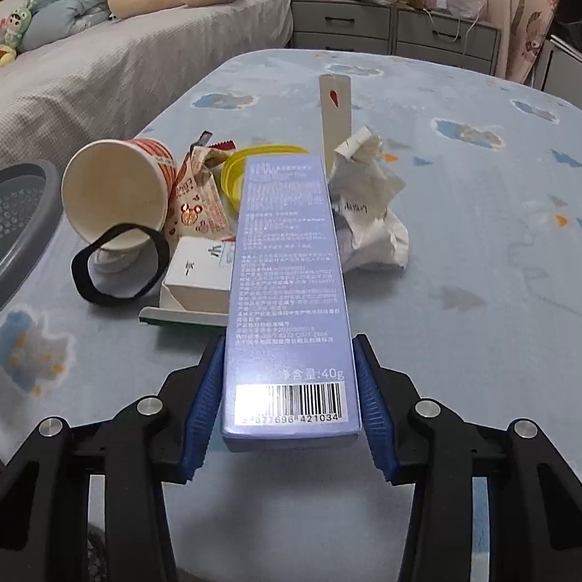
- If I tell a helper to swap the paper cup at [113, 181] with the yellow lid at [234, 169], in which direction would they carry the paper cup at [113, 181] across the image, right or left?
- Right
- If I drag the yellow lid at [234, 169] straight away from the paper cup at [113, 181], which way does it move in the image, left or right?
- Right
